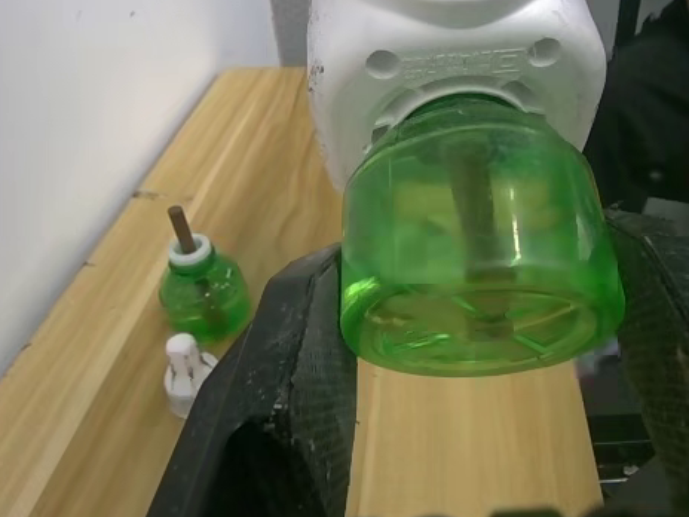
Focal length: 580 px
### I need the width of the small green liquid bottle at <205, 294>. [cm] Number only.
4.2

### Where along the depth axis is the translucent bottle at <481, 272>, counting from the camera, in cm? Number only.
7.7

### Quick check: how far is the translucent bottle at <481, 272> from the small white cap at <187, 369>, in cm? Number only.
24.2

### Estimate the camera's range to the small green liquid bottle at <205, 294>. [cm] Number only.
30.3

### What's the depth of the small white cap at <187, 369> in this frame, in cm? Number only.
27.5

